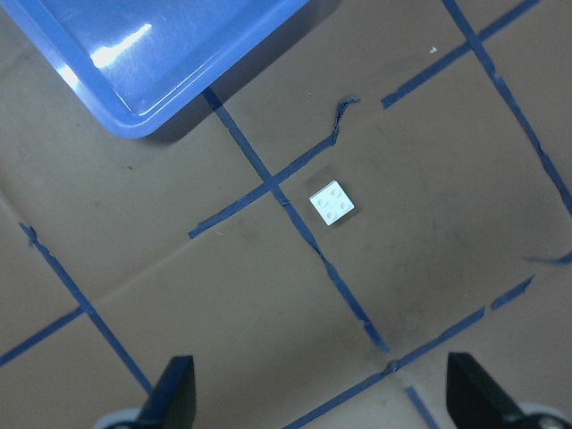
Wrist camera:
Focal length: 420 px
- How far away does the spot at pixel (128,154) sit from the point where this was shot? I need it in inches. Reply in plain English.
- 16.5 inches from the camera.
- Distance of the spot at pixel (122,237) from the lens? I need it in inches. Reply in plain English.
- I'd estimate 17.0 inches.
- please estimate depth for the spot at pixel (271,56)
I need it in inches. Reply in plain English.
- Depth: 15.9 inches.
